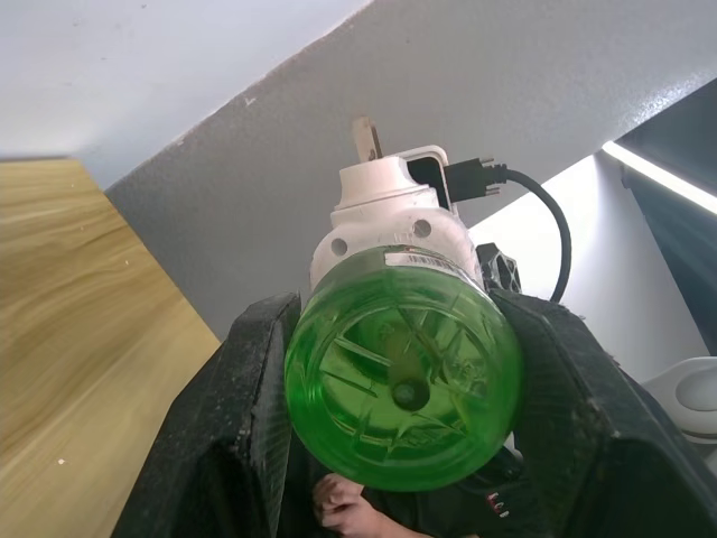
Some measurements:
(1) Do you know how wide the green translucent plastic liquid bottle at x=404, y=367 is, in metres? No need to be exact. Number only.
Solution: 0.04
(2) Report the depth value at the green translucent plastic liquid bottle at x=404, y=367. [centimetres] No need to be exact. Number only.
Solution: 8
